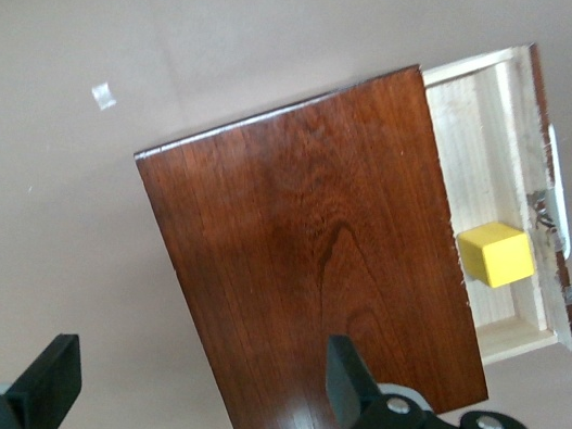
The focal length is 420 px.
For alignment with the yellow block, what lateral step should the arm take?

0.289 meters to the right.

My fingers vs the box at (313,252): how far apart, left to right?

0.088 meters to the right.

how far in front of the tool tip is the yellow block, along the approach

~0.268 meters.

Going 0.4 meters along the direction the fingers point: short of the box still?

No.

